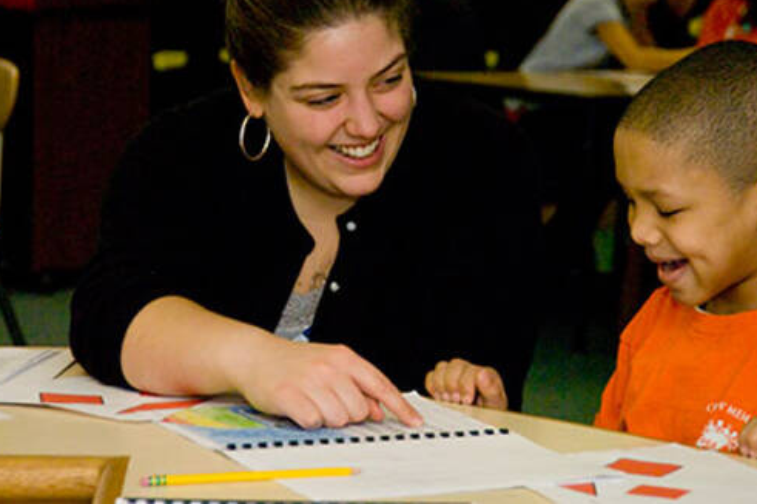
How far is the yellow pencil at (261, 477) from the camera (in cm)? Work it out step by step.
Edges: (141, 481), (356, 472)
Actual size across the line of sight ≈ 19.2 cm
Apparent size = √((356 - 141)² + (481 - 472)²) = 215 px
Focal length ≈ 2860 px
Depth = focal length × actual size / apparent size = 2860 × 19.2 / 215 = 255.4 cm
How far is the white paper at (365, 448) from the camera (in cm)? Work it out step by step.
Edges: (164, 419), (566, 466)
Actual size across the line of sight ≈ 37.6 cm
Apparent size = √((566 - 164)² + (466 - 419)²) = 405 px
Depth = focal length × actual size / apparent size = 2860 × 37.6 / 405 = 265.5 cm
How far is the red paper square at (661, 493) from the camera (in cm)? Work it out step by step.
Edges: (630, 489), (685, 495)
Actual size across the line of sight ≈ 4.9 cm
Apparent size = √((685 - 630)² + (495 - 489)²) = 55 px
Depth = focal length × actual size / apparent size = 2860 × 4.9 / 55 = 254.8 cm
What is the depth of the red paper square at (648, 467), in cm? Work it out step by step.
Edges: (608, 464), (674, 471)
Actual size across the line of sight ≈ 6.0 cm
Apparent size = √((674 - 608)² + (471 - 464)²) = 66 px
Depth = focal length × actual size / apparent size = 2860 × 6.0 / 66 = 260.0 cm
